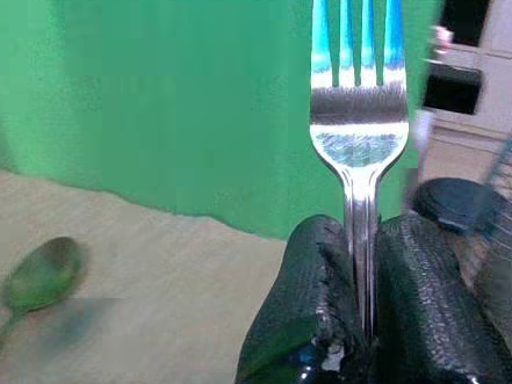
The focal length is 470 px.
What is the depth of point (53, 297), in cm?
30.7
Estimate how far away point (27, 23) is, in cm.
35.8
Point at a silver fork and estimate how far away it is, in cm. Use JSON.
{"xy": [357, 121], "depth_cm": 12.1}
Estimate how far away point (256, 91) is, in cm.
32.8
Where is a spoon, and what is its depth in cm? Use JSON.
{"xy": [42, 280], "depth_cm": 31.4}
